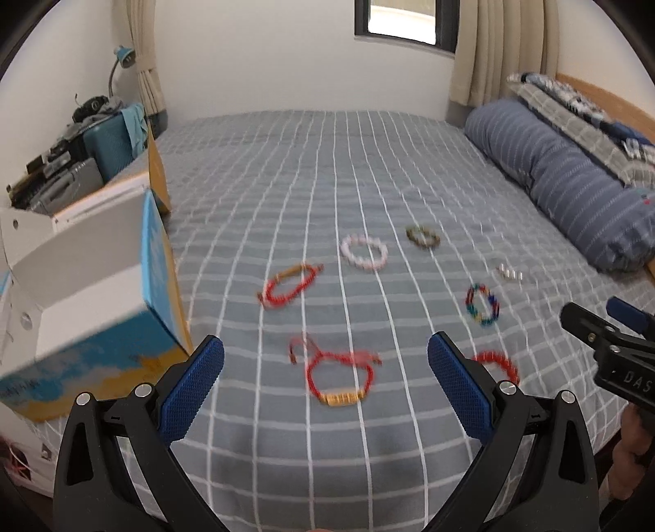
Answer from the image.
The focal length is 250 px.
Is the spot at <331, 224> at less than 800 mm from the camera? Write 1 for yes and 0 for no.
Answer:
1
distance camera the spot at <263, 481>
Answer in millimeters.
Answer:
153
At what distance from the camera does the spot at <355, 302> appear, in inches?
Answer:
11.8
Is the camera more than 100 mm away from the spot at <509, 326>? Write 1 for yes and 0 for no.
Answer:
1
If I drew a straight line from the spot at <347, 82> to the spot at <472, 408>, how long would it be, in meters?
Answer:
1.230
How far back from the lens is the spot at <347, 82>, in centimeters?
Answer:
91.1
